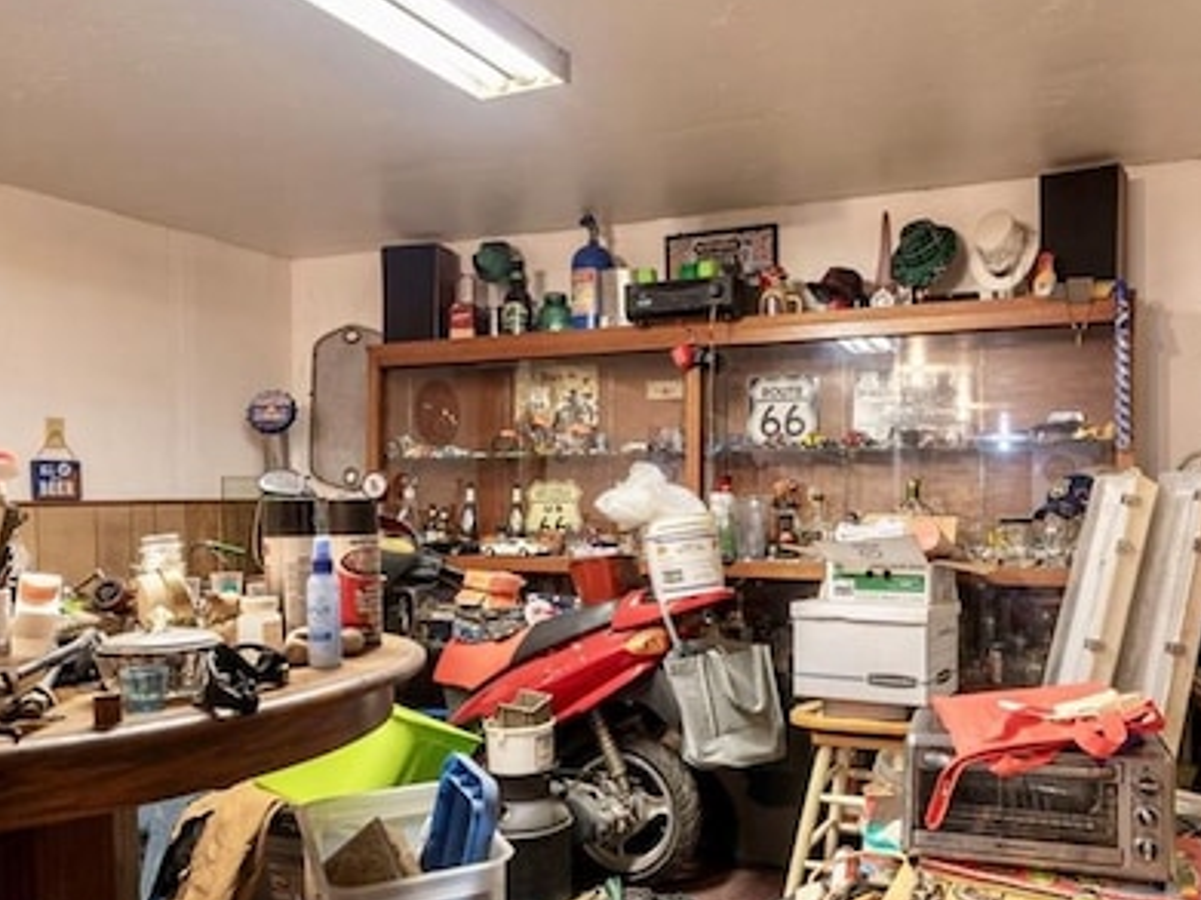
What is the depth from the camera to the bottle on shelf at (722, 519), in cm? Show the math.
Edges: (725, 476), (727, 563)
Actual size across the line of sight ~ 33.5 cm
Apparent size = sqrt((727 - 725)**2 + (563 - 476)**2) = 87 px
Focal length ~ 940 px
Depth = focal length * actual size / apparent size = 940 * 33.5 / 87 = 362.0 cm
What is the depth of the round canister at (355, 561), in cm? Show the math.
Edges: (355, 494), (367, 646)
Actual size across the line of sight ~ 19.6 cm
Apparent size = sqrt((367 - 355)**2 + (646 - 494)**2) = 152 px
Depth = focal length * actual size / apparent size = 940 * 19.6 / 152 = 121.2 cm
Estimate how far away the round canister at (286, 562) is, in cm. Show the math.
Edges: (284, 494), (290, 631)
Actual size across the line of sight ~ 17.2 cm
Apparent size = sqrt((290 - 284)**2 + (631 - 494)**2) = 137 px
Depth = focal length * actual size / apparent size = 940 * 17.2 / 137 = 118.0 cm
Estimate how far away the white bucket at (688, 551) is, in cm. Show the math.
Edges: (674, 516), (692, 596)
Actual size across the line of sight ~ 27.1 cm
Apparent size = sqrt((692 - 674)**2 + (596 - 516)**2) = 82 px
Depth = focal length * actual size / apparent size = 940 * 27.1 / 82 = 310.7 cm
